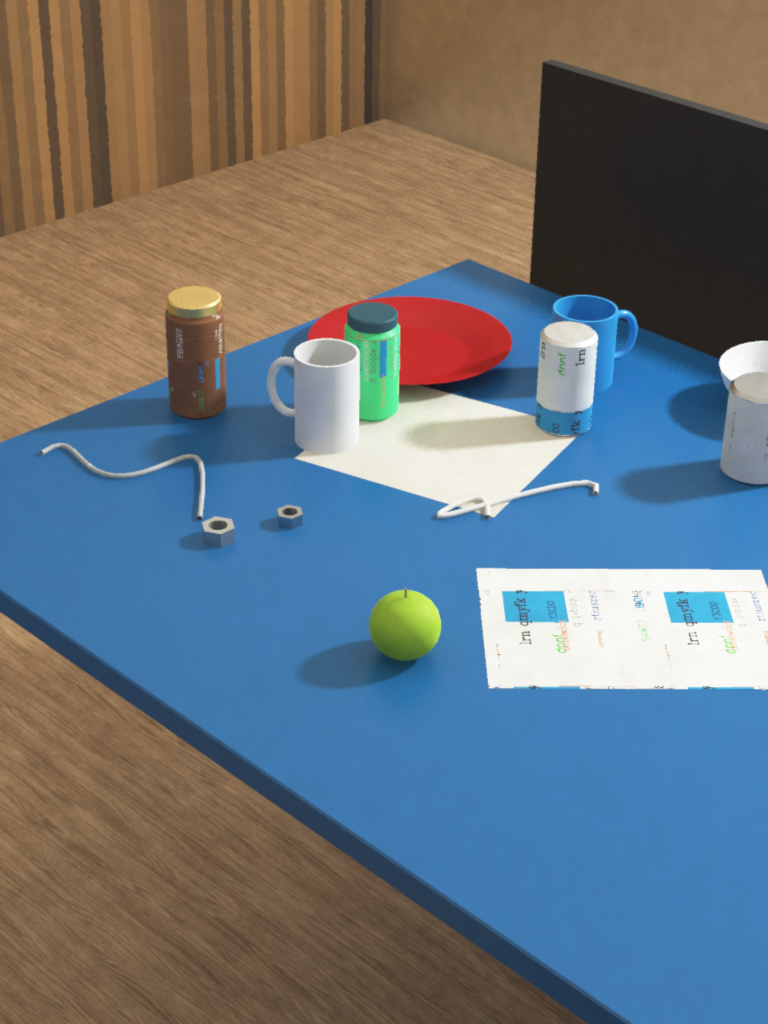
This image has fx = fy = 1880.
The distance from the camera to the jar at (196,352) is 2.18 m.
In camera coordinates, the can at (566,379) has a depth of 2.16 m.
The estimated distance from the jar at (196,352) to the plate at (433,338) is 0.37 m.
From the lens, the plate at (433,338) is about 2.42 m away.
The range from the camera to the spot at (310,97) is 5.54 m.
